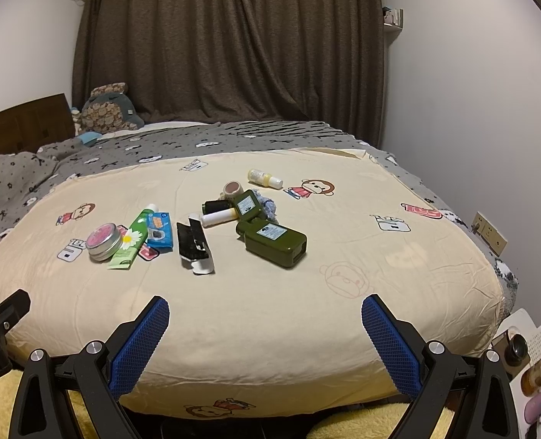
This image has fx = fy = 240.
the small yellow-white bottle located at (264,177) range from camera: 20 in
the white cylinder located at (218,215) range from camera: 16 in
the big dark-green flat bottle located at (276,243) range from camera: 12 in
the smaller dark-green bottle located at (247,204) range from camera: 15 in
the surface at (123,339) range from camera: 3 in
